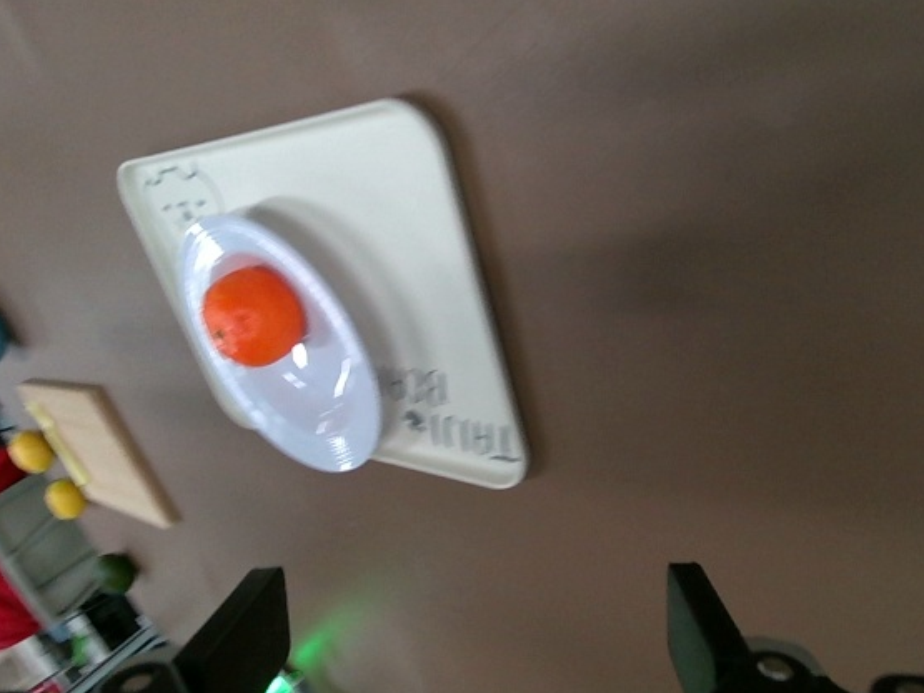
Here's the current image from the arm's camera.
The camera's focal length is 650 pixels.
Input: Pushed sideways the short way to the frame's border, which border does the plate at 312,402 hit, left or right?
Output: left
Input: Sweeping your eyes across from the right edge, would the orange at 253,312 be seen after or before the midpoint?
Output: after
